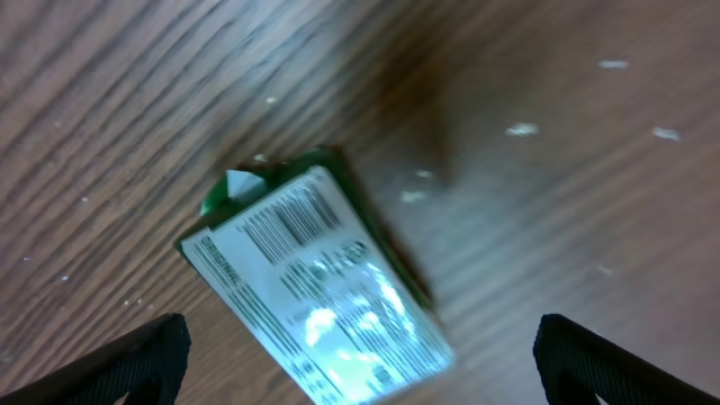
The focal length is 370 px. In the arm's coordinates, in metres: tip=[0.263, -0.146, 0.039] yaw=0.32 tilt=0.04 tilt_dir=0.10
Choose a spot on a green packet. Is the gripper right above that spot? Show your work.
Green packet: pixel (286, 248)
Going straight down, the gripper lands at: (354, 285)
Offset right in the picture ≈ -0.020 m
Offset up in the picture ≈ 0.013 m
Picture right, in the arm's axes = (cos(yaw), sin(yaw)) = (cos(0.32), sin(0.32)) = (0.949, 0.315)
Picture up, in the arm's axes = (-sin(yaw), cos(yaw)) = (-0.315, 0.949)
Move = offset right * picture right + offset up * picture up = -0.020 * (0.949, 0.315) + 0.013 * (-0.315, 0.949) = (-0.023, 0.006) m
Goal = tip + move = (0.263, -0.146) + (-0.023, 0.006) = (0.240, -0.140) m
Length of the move = sqrt((-0.023)^2 + 0.006^2) = 0.024 m
Lined up (within 0.02 m)? 0.024 >= 0.02, so no
